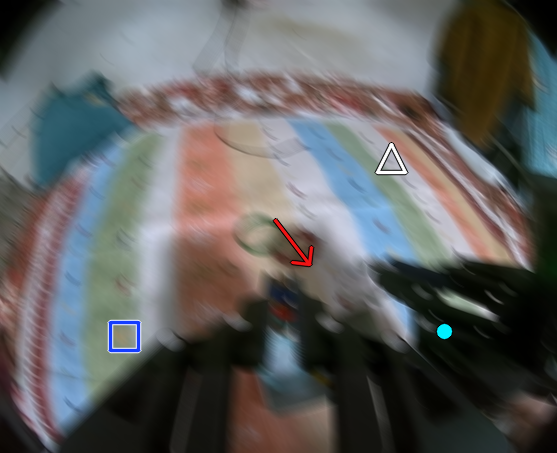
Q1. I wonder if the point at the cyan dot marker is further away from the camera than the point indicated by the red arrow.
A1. No.

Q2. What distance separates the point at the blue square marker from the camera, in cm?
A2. It's roughly 20.9 centimeters from the lens.

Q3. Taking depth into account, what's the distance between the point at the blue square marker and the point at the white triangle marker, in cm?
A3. That's roughly 74.9 centimeters.

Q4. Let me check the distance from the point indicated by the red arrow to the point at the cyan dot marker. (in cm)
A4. 25.0 centimeters

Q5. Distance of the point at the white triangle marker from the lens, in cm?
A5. Looks like 56.5 centimeters.

